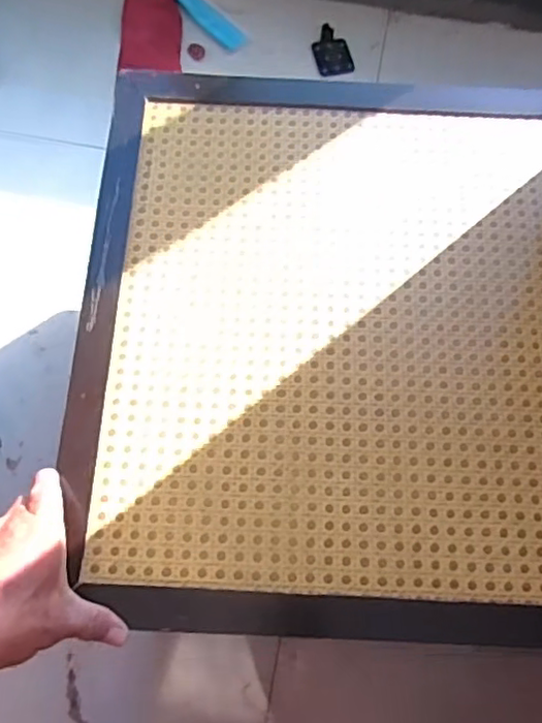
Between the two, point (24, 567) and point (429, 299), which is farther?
point (429, 299)

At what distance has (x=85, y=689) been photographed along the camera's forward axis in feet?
2.251

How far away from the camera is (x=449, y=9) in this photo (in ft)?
3.318

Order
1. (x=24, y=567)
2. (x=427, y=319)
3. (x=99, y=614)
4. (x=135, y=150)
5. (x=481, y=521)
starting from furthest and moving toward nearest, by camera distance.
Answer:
(x=135, y=150) → (x=427, y=319) → (x=481, y=521) → (x=99, y=614) → (x=24, y=567)

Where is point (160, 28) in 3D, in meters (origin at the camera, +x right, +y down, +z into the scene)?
(-0.165, -0.498, 0.966)

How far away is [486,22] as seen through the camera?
3.343 ft

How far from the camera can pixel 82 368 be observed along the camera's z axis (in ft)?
1.667

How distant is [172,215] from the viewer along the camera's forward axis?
565mm

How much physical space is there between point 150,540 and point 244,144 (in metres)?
0.362

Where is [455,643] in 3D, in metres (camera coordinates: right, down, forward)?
(0.208, 0.318, 0.703)

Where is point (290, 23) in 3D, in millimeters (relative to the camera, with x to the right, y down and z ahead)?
(31, -529, 1012)

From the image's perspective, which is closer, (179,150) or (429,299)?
(429,299)

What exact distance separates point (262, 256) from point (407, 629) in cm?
45.0

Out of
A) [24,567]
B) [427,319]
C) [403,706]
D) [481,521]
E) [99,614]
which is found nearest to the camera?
[24,567]

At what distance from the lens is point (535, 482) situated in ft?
1.574

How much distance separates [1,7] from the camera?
1012mm

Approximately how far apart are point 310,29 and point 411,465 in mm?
799

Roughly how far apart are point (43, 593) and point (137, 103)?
43.6cm

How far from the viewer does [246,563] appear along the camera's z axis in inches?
18.03

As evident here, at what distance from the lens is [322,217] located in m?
0.562

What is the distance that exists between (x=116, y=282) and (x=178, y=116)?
0.180 m

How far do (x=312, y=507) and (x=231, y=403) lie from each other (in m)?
0.103

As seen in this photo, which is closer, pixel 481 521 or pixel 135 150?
pixel 481 521
